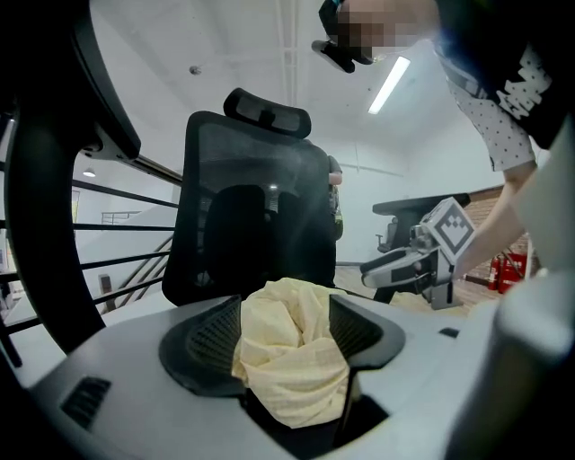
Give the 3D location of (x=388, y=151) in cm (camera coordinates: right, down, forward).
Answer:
(251.0, -191.5, 255.9)

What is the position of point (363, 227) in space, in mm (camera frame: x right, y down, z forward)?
(1677, -39, 2686)

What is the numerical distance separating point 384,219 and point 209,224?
336.4 centimetres

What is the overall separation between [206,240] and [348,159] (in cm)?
324.3

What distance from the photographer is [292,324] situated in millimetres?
156

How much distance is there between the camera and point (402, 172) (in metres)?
2.56

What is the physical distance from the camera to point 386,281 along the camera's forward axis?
0.531 feet

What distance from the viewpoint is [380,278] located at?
170mm

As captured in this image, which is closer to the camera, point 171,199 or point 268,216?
point 268,216

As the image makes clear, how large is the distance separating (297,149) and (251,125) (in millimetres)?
201

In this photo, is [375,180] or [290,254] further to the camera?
[375,180]

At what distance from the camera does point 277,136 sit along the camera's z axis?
18.27 inches

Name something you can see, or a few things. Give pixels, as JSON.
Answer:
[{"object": "cloth", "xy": [293, 356]}]

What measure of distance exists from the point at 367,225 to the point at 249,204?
3.01m

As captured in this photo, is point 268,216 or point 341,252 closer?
point 268,216

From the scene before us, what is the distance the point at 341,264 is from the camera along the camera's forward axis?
2.70 m

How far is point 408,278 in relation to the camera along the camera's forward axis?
145 millimetres

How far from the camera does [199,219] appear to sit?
259 mm
